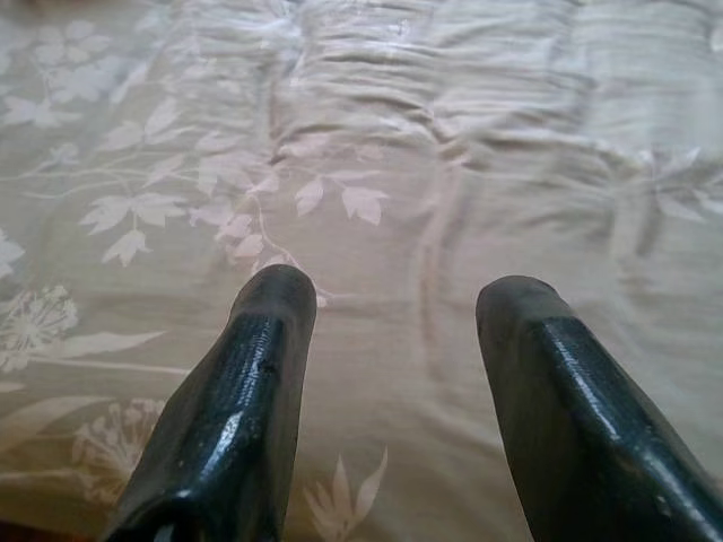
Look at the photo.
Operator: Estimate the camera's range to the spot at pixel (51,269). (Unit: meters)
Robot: 0.324 meters.
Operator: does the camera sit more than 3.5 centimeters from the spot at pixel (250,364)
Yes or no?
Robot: Yes.
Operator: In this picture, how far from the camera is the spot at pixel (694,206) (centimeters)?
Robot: 34.2 centimeters.
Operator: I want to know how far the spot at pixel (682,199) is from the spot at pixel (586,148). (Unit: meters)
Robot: 0.082 meters.
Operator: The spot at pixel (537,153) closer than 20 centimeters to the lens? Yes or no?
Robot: No.
